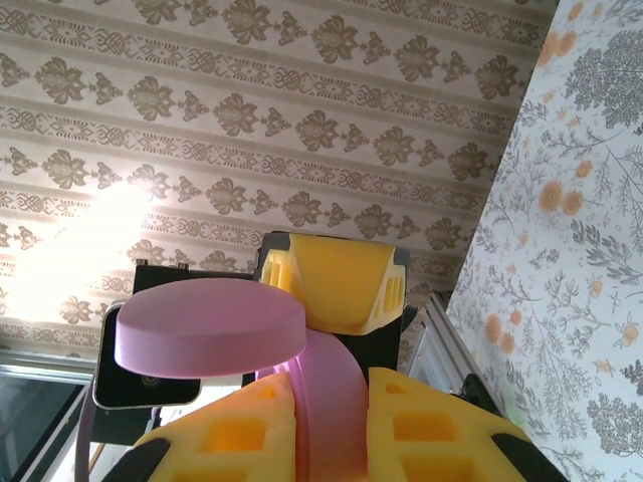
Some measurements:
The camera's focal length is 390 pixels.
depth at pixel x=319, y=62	61.9 centimeters
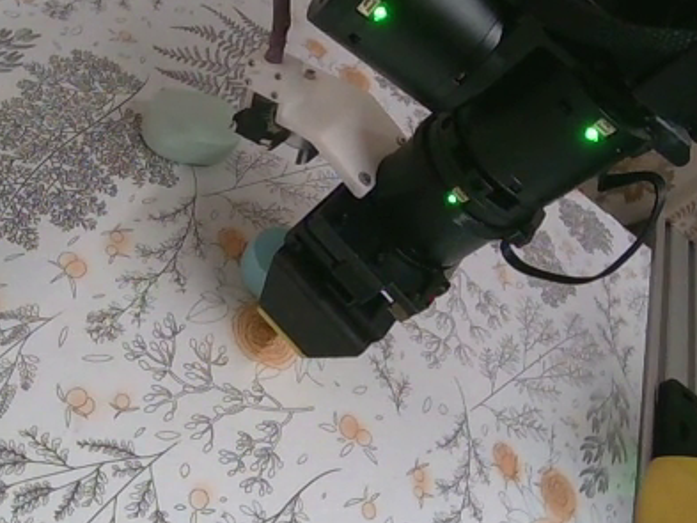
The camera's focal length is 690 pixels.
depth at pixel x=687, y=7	20.1 centimeters
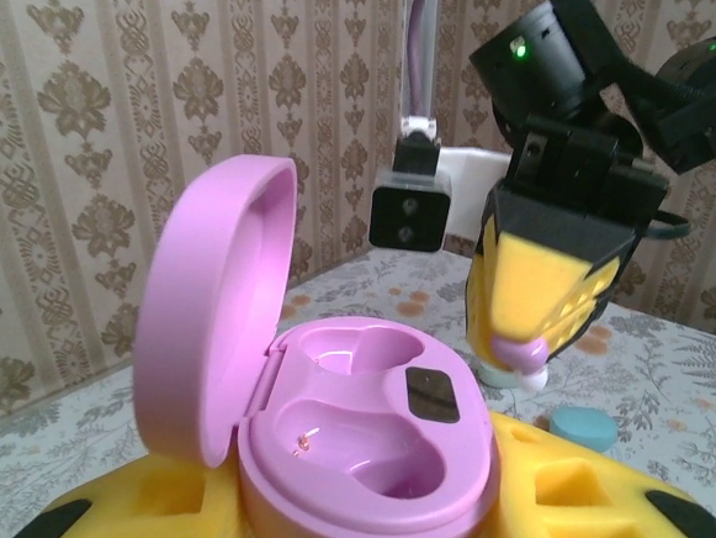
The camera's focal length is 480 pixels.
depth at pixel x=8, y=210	46.2 centimeters
